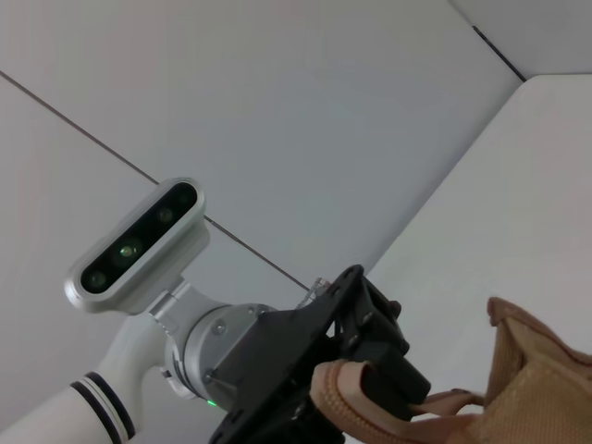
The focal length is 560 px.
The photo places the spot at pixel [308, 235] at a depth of 76 cm.
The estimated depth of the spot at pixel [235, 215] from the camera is 72 cm.
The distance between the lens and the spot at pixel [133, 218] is 28 cm.
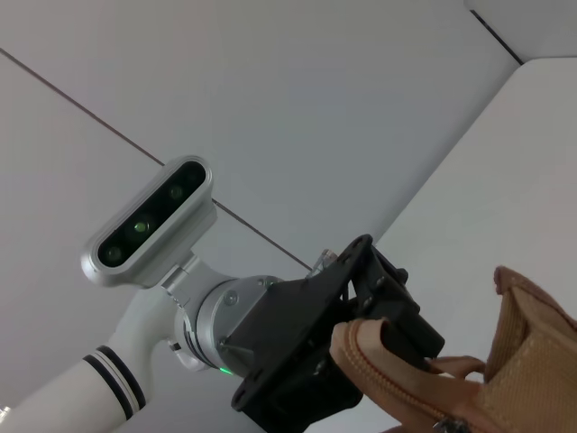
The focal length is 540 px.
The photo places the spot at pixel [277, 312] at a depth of 24 cm.
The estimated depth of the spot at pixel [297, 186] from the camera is 74 cm.
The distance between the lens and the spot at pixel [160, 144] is 69 cm.
